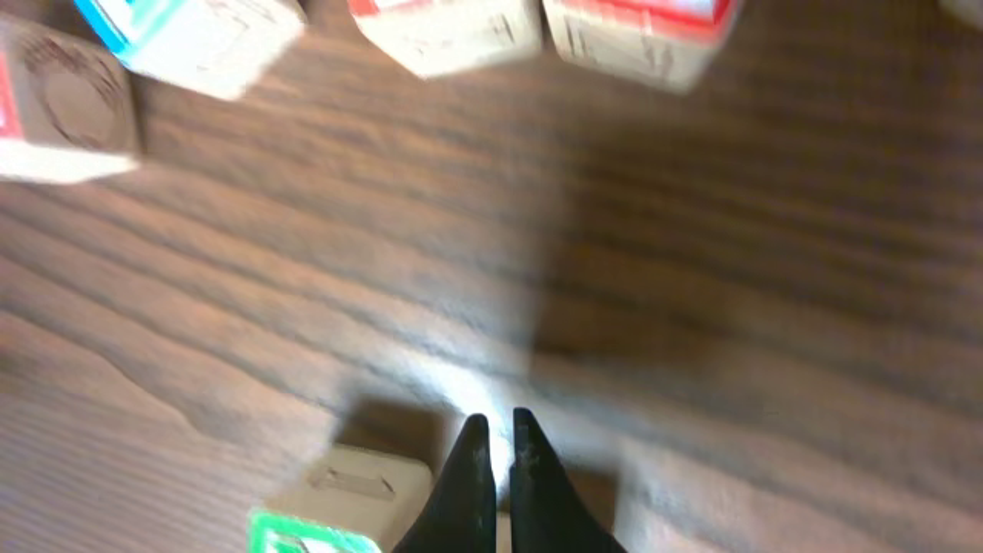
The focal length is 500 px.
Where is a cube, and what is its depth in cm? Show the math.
Location: (458, 36)
Edges: (369, 39), (541, 39)
Span in pixels = 541 − 369 = 172 px
Real span ≈ 3.5 cm
Distance from the camera = focal length × real span / span in pixels = 500 × 3.5 / 172 = 10.2 cm
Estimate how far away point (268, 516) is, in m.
0.101
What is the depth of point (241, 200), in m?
0.129
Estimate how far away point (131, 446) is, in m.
0.146
